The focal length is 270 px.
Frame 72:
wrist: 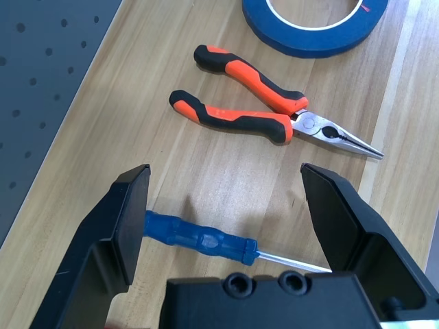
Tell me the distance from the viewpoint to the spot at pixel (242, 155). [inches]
8 inches
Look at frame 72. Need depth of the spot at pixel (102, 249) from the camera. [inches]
3 inches
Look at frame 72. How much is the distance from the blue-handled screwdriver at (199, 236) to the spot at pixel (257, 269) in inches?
2 inches
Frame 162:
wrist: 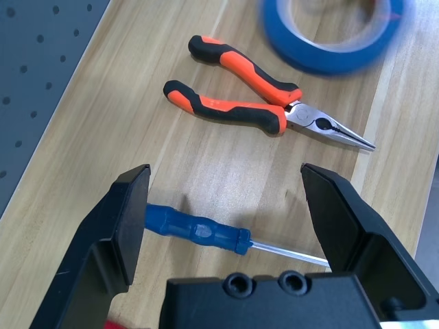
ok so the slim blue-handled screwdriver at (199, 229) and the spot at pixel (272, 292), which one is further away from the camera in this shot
the slim blue-handled screwdriver at (199, 229)
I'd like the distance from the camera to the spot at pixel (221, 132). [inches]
8 inches
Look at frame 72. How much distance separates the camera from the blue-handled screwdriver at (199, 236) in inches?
8 inches
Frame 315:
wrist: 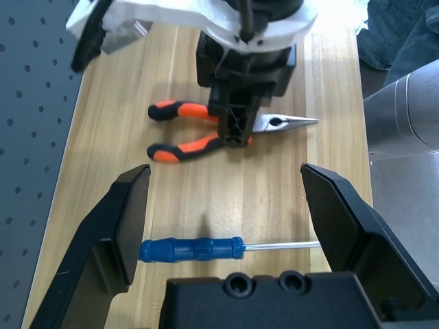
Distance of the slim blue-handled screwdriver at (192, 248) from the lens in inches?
9 inches
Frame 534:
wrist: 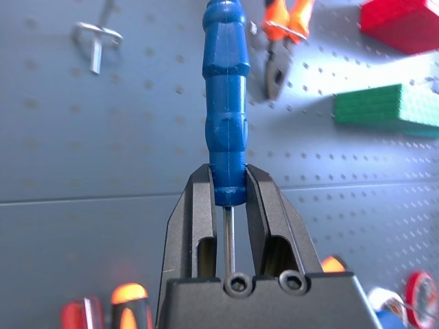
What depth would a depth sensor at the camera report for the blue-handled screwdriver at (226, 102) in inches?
6 inches
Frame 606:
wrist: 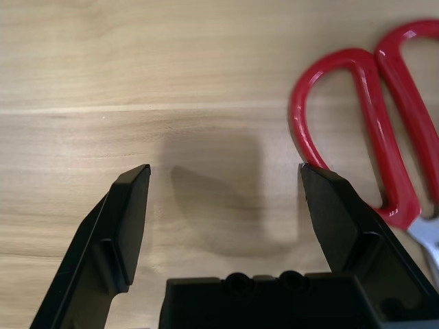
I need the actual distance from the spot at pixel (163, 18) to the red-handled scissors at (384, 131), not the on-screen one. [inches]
5 inches
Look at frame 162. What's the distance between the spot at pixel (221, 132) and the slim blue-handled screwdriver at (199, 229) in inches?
3 inches
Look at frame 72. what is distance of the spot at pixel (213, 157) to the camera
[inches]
8 inches
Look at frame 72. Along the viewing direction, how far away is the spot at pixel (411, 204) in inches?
7 inches
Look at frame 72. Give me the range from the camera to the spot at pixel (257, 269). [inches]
8 inches
